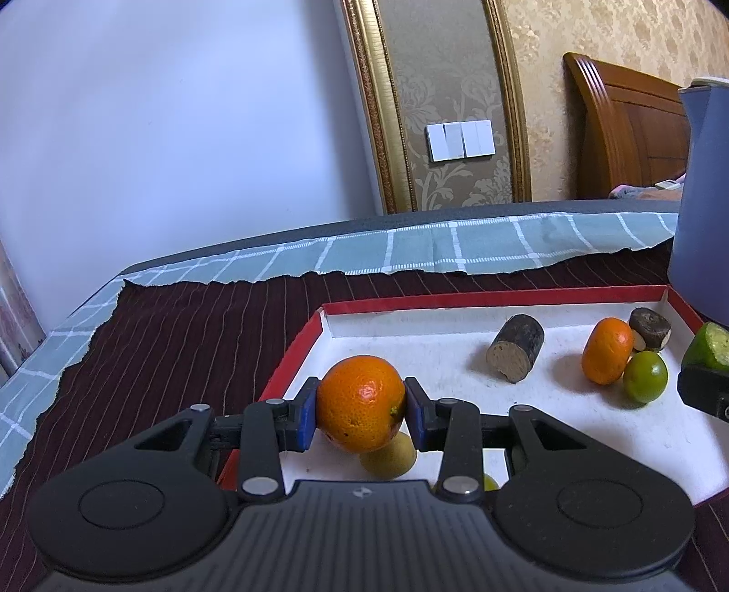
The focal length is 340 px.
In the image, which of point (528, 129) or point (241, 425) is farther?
point (528, 129)

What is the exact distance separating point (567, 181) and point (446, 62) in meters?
0.521

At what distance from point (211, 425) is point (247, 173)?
0.818 m

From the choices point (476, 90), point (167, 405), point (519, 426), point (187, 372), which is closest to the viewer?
point (519, 426)

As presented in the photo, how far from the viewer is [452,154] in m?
0.743

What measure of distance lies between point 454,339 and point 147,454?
236mm

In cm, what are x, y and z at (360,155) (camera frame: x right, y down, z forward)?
(-0.9, -34.7, 80.4)

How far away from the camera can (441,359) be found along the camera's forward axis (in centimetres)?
24.9

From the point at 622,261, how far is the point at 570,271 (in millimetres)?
78

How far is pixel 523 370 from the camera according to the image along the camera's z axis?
0.203 m

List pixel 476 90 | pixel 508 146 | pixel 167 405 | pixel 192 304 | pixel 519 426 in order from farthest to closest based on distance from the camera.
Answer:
pixel 508 146 → pixel 476 90 → pixel 192 304 → pixel 167 405 → pixel 519 426

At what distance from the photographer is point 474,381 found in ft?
0.733

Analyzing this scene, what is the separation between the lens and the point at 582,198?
0.879m

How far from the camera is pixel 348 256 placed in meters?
0.459

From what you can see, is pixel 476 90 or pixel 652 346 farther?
pixel 476 90

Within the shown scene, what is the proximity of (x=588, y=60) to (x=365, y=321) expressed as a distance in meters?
1.050

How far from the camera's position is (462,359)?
0.244 metres

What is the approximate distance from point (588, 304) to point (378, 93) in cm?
62.2

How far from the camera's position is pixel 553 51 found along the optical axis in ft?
2.259

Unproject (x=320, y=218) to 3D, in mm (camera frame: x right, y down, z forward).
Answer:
(-114, -199, 868)

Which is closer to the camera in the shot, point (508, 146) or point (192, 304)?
point (192, 304)

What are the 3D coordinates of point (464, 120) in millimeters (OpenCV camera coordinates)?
(239, -417, 718)

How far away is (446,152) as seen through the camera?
0.739m
